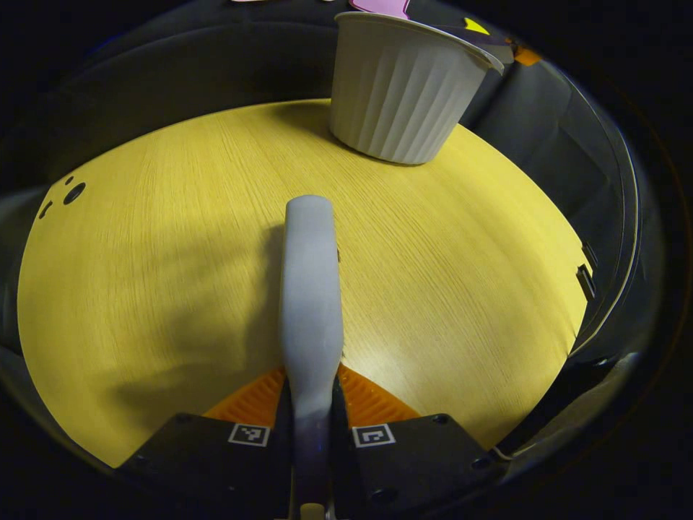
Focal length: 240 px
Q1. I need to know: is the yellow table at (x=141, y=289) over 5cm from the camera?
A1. yes

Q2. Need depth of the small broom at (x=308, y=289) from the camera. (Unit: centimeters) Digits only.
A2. 12.0

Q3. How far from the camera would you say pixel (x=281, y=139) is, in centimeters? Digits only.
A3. 26.2

